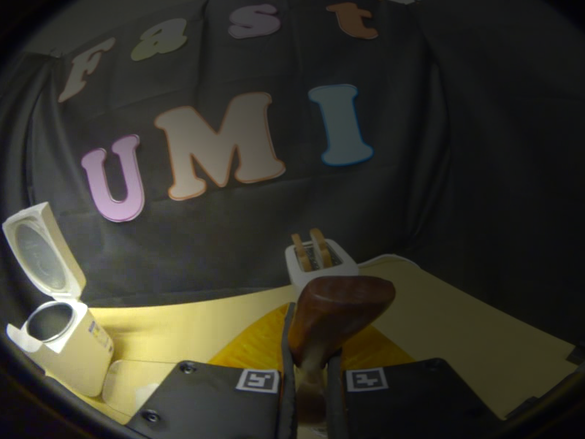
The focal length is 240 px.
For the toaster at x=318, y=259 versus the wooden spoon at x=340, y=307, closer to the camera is the wooden spoon.
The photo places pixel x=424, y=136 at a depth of 66.1 cm.
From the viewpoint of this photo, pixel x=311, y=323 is 7.1 cm away.
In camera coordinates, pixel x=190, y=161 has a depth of 62.1 cm.
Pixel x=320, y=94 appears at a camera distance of 63.8 cm.
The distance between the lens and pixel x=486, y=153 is 55.4 cm.
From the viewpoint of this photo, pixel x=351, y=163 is 67.8 cm away.
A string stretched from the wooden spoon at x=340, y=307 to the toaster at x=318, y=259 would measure 39.6 cm.
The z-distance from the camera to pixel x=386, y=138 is 66.2 cm.
